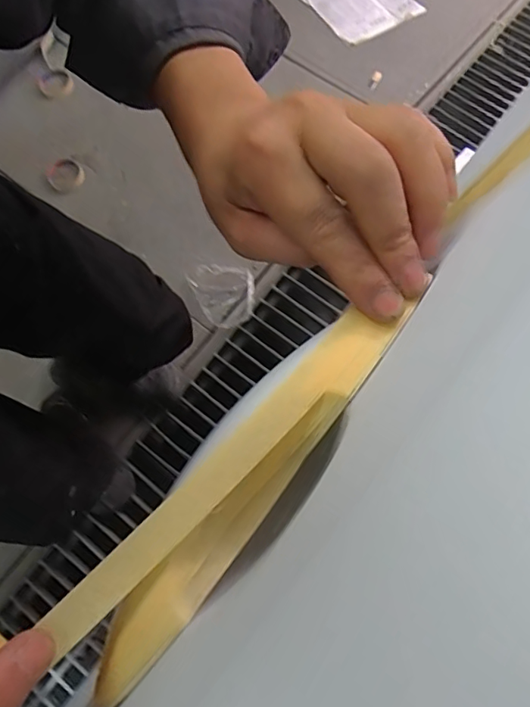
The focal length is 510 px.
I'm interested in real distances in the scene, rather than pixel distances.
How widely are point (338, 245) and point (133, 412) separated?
3.020 feet

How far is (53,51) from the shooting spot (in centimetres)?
139.7

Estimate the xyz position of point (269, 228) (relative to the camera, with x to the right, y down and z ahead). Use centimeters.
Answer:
(0.2, -5.8, 23.4)

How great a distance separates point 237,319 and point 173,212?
0.333 metres

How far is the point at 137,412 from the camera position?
1.057 m

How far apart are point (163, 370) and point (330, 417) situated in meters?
0.887

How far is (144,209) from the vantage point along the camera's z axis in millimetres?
1262

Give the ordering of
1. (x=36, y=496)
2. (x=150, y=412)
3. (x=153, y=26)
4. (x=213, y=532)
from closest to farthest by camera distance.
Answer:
1. (x=213, y=532)
2. (x=153, y=26)
3. (x=36, y=496)
4. (x=150, y=412)

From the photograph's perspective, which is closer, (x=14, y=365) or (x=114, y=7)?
(x=114, y=7)

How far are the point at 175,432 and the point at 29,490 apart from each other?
0.490m

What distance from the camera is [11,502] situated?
0.578 m

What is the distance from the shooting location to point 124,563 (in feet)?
0.611

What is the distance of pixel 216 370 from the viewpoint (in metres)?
1.125

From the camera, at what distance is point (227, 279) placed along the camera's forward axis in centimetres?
115.5

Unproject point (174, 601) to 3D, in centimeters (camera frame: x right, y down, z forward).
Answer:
(-3.4, 9.2, 18.8)

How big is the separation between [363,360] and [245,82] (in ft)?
0.599

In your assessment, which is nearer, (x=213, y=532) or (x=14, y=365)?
(x=213, y=532)

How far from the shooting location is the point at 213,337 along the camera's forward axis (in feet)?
3.742

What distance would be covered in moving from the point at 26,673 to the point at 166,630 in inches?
1.83

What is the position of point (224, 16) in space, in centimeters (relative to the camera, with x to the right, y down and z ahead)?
(-2.4, -19.7, 29.7)

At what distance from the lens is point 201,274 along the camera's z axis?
1.157m

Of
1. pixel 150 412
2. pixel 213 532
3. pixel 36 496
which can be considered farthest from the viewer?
pixel 150 412

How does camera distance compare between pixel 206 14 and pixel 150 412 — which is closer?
pixel 206 14
